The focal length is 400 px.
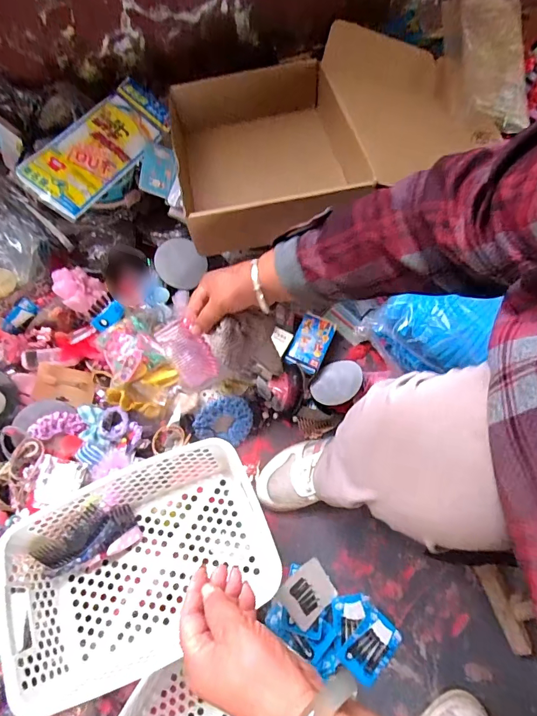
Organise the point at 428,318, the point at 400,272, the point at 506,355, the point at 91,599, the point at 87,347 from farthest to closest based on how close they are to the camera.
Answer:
the point at 87,347, the point at 428,318, the point at 91,599, the point at 400,272, the point at 506,355

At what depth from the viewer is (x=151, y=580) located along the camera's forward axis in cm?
52.3

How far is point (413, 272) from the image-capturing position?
14.48 inches

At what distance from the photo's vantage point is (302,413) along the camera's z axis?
0.710 m

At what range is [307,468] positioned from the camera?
62.8cm

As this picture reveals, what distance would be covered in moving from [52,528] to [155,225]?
0.563m

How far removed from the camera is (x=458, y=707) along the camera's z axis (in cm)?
55.1

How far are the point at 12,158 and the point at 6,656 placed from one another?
0.812 meters

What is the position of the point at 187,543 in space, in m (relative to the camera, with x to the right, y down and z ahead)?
(-0.108, 0.249, 0.541)

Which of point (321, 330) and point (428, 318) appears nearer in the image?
point (428, 318)

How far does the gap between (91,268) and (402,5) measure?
100.4 cm

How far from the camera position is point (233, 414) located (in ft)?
2.185

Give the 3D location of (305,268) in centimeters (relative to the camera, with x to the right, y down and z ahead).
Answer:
(3.9, -9.2, 41.5)

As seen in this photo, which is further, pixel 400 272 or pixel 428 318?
pixel 428 318

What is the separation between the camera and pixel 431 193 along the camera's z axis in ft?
1.105

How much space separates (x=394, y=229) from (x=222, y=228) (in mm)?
291

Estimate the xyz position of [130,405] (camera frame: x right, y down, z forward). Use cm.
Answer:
(-22.3, 7.6, 64.8)

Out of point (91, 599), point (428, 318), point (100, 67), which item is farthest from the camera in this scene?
point (100, 67)

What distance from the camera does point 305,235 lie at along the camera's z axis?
1.373 ft

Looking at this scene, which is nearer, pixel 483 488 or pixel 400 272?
pixel 483 488

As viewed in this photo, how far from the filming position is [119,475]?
49.9 cm

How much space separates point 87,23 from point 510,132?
0.863 metres

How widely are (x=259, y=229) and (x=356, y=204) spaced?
0.232 metres
